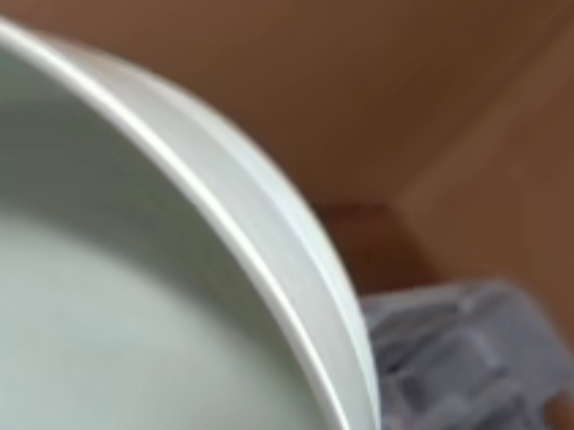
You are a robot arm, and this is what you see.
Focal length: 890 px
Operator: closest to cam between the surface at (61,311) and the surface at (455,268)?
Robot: The surface at (61,311)
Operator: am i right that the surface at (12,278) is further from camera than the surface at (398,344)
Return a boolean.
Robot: False
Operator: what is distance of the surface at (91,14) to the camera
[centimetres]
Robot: Approximately 36.0 cm
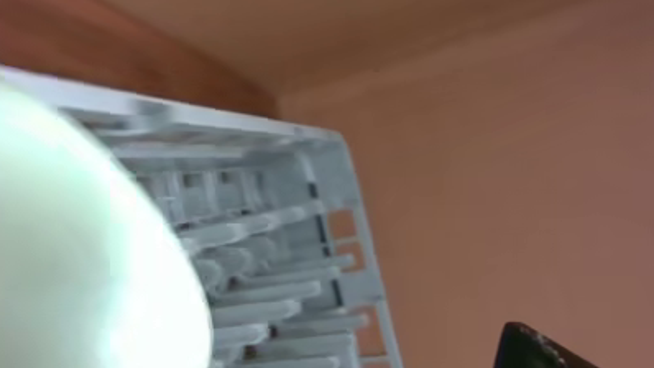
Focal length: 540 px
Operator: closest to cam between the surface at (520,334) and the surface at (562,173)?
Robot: The surface at (520,334)
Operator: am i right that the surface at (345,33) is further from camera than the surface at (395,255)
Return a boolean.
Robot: False
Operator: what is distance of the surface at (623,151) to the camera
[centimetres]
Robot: Approximately 53.0 cm
